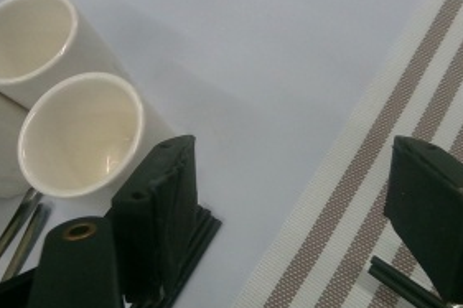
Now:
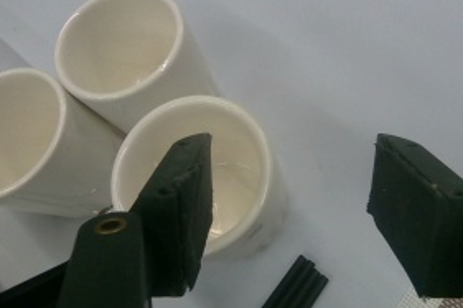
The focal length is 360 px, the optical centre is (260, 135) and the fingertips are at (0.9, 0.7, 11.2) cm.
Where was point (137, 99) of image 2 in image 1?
[41, 80]
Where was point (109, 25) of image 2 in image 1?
[19, 25]
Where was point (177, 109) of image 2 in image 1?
[73, 85]
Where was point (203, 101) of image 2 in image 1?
[97, 76]
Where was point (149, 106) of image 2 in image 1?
[50, 85]
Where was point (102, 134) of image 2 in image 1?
[15, 115]
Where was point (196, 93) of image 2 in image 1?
[92, 70]
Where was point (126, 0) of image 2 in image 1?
[29, 3]
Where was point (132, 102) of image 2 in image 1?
[37, 84]
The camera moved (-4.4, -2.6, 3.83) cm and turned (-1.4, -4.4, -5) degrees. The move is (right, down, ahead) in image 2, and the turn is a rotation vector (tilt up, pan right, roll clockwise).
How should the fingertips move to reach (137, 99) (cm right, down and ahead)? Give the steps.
Match in image 1: (41, 80)
Lens distortion: small
Without the rotation = (41, 80) rotated by (1.4, 4.4, 5) degrees = (82, 56)
Parallax in x = 82 - 137 = -55 px
Pixels from centre = 82 - 260 = -178 px
Depth = (focal length × move right - pixels from centre × move ahead) / parallax = (360 × (-4.4) - (-178) × 3.83) / (-55) = (-1584 - (-681.74)) / (-55) = -902.26 / (-55) = 16.4 cm
Right of the camera = (x - centre x) × depth / focal length = (137 - 260) × 16.4 / 360 = -5.6 cm
Down from the camera = (y - centre y) × depth / focal length = (99 - 135) × 16.4 / 360 = -1.6 cm
From the fingertips = (right, down, depth) - fingertips = (-5.6, -1.6, 16.4) - (0.9, 0.7, 11.2) = (-6.5, -2.3, 5.2) cm
Between the fingers? no
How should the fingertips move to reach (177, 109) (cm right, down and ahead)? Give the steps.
Match in image 1: (73, 85)
Lens distortion: small
Without the rotation = (73, 85) rotated by (1.4, 4.4, 5) degrees = (111, 63)
Parallax in x = 111 - 177 = -66 px
Pixels from centre = 111 - 260 = -149 px
Depth = (focal length × move right - pixels from centre × move ahead) / parallax = (360 × (-4.4) - (-149) × 3.83) / (-66) = (-1584 - (-570.67)) / (-66) = -1013.33 / (-66) = 15.4 cm
Right of the camera = (x - centre x) × depth / focal length = (177 - 260) × 15.4 / 360 = -3.6 cm
Down from the camera = (y - centre y) × depth / focal length = (109 - 135) × 15.4 / 360 = -1.1 cm
From the fingertips = (right, down, depth) - fingertips = (-3.6, -1.1, 15.4) - (0.9, 0.7, 11.2) = (-4.5, -1.8, 4.2) cm
Between the fingers? no
